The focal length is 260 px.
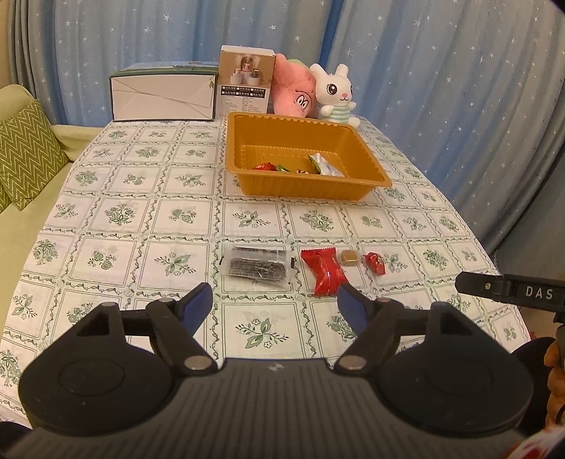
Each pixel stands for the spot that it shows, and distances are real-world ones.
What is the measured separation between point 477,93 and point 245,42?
91.3 centimetres

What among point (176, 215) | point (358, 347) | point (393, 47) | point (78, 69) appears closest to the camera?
point (358, 347)

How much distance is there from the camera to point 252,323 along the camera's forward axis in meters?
0.27

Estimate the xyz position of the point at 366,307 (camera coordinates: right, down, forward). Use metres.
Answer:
(0.038, 0.035, 0.103)

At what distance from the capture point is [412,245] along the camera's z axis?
1.303ft

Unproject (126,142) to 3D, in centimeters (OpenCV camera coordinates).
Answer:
(-31.8, -17.2, 48.0)

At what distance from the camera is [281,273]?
30.0 cm

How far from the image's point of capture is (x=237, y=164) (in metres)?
0.41

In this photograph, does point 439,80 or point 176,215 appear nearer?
point 176,215

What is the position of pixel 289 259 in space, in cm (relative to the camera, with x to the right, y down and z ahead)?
(1.7, 4.4, 31.6)

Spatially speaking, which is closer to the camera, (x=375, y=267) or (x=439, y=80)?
(x=375, y=267)

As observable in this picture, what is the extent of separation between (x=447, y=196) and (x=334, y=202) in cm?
100.1

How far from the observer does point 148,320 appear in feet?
0.27

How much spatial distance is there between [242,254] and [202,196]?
5.70 inches

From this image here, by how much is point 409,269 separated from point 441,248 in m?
0.11

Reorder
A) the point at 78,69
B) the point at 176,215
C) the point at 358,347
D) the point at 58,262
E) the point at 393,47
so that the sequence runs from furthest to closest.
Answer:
1. the point at 78,69
2. the point at 393,47
3. the point at 176,215
4. the point at 58,262
5. the point at 358,347

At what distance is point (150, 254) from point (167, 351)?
27.4 cm

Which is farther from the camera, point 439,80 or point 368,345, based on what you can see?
point 439,80

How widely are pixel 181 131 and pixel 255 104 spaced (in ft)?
0.65

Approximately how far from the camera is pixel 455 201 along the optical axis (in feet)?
3.60

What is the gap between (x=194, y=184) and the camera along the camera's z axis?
420mm

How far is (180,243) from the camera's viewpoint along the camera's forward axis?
326 millimetres

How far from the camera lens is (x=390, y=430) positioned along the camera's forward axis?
0.04m
